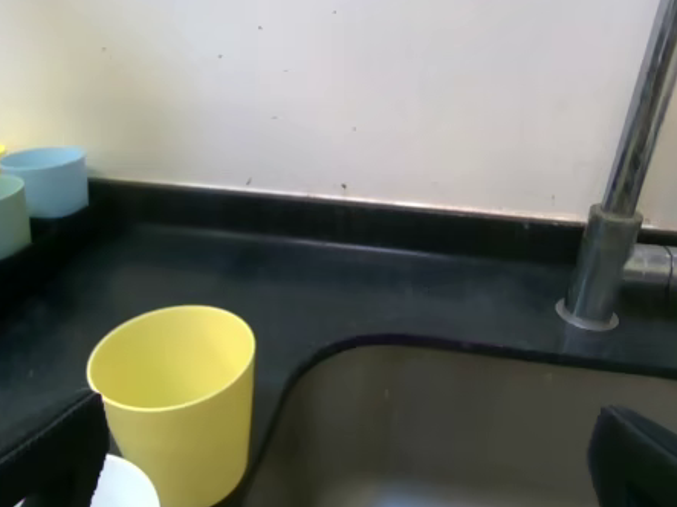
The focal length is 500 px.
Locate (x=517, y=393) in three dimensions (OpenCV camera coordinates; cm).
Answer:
(13.4, 10.5, 37.1)

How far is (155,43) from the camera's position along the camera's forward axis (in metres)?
0.47

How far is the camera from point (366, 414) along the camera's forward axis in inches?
15.15

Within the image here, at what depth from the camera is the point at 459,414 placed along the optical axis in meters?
0.38

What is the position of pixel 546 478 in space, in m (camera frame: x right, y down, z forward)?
(0.169, 0.183, 0.399)

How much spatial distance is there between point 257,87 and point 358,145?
10.9 centimetres

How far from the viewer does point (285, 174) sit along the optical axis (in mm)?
508

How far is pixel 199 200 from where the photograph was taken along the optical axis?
0.53 meters

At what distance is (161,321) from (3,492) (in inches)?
7.94

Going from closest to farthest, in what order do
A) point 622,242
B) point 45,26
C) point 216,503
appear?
point 216,503
point 622,242
point 45,26

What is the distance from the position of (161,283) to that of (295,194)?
15.6cm

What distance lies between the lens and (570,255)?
47.8 cm

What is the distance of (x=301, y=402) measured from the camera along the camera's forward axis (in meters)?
0.34

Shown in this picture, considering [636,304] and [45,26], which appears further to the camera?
[45,26]

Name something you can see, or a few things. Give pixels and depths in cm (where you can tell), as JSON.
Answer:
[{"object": "yellow cup", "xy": [173, 402]}, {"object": "wall", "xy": [324, 80], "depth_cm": 45.9}]

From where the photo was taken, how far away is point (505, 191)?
1.561 feet

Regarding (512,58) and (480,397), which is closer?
(480,397)

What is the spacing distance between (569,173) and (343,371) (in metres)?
0.28
